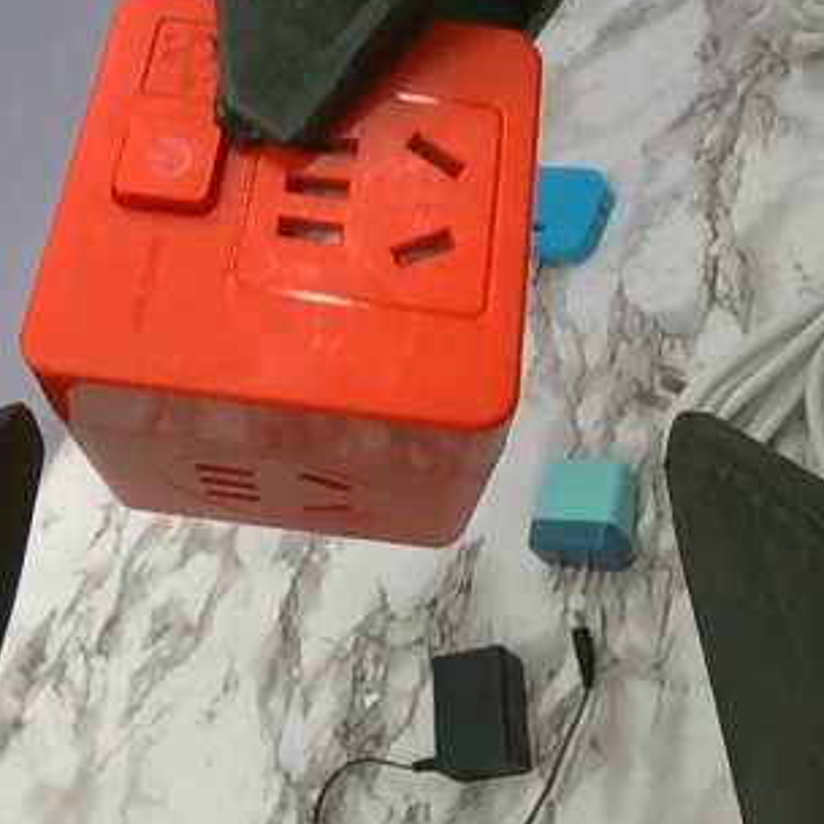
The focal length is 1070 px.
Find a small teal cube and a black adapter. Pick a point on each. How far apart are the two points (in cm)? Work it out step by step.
Small teal cube: at (586, 508), depth ≈ 47.2 cm
Black adapter: at (478, 684), depth ≈ 45.2 cm
Difference across the image ≈ 8.7 cm
Depth difference = 47.2 - 45.2 = 2.0 cm
Distance = √(difference across the image² + depth difference²) = √(8.7² + 2.0²) = 8.9 cm
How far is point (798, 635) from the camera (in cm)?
10.2
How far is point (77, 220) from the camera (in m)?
0.13
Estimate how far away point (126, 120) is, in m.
0.14
